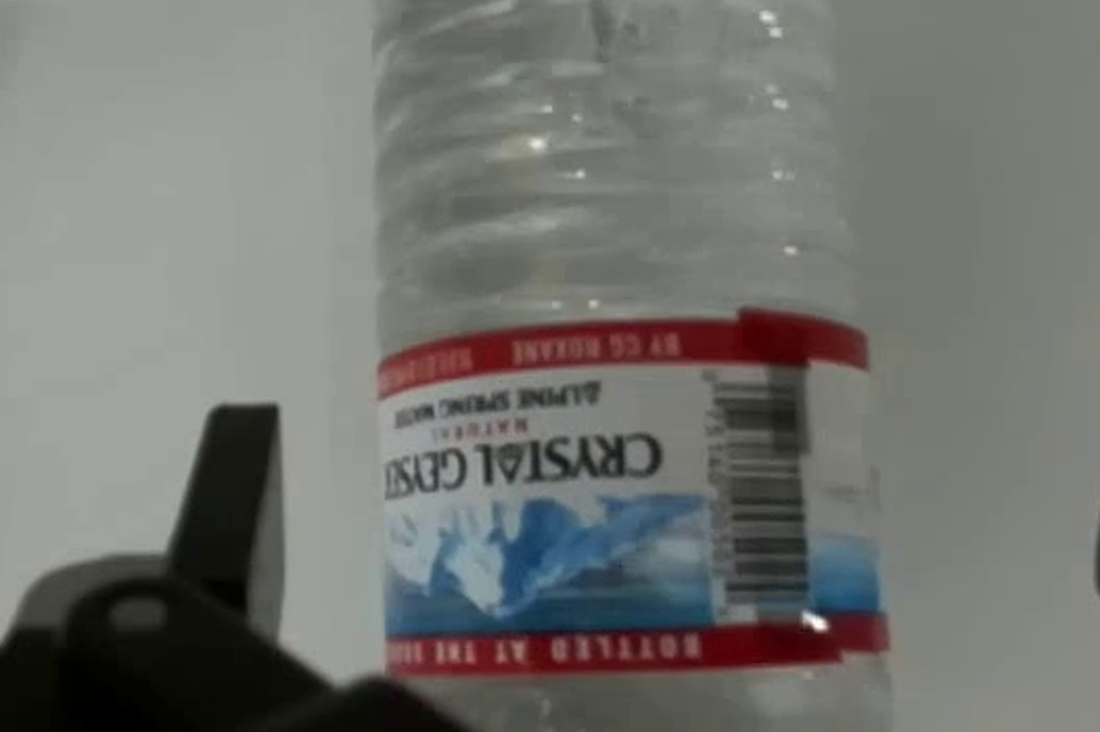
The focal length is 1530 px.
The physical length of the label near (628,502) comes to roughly 0.060 m.
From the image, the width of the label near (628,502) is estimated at 0.040 m.
